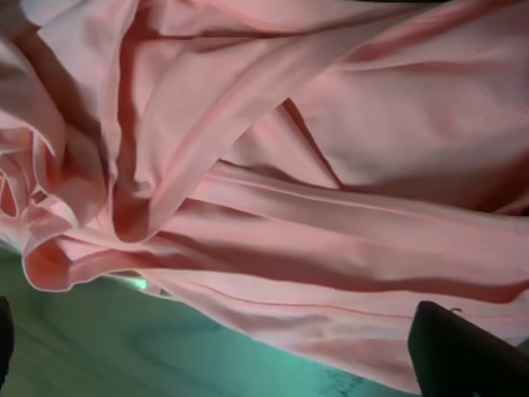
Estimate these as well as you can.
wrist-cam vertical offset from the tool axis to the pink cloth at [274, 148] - up by 0.5 cm
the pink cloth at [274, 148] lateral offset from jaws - right by 3.0 cm
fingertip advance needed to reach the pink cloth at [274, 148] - 11.7 cm
